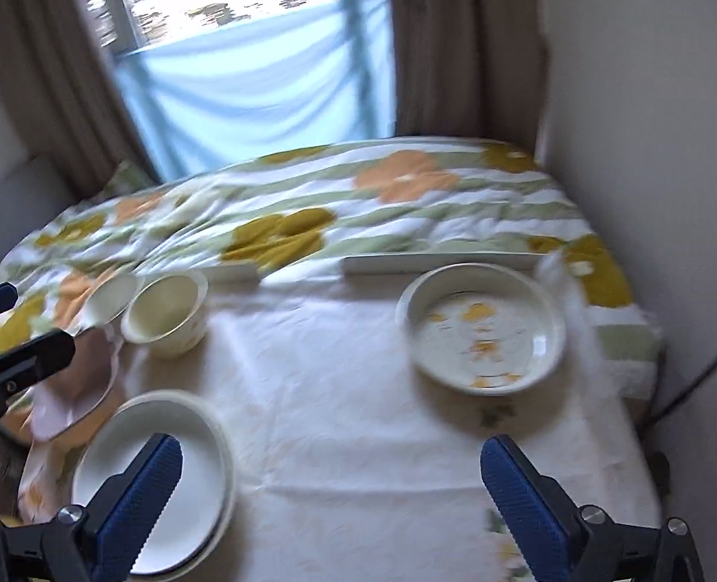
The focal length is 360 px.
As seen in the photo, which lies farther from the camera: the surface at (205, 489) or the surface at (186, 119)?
surface at (186, 119)
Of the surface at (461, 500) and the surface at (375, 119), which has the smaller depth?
surface at (461, 500)
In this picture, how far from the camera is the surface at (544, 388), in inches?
11.6
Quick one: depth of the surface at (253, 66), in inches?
46.2
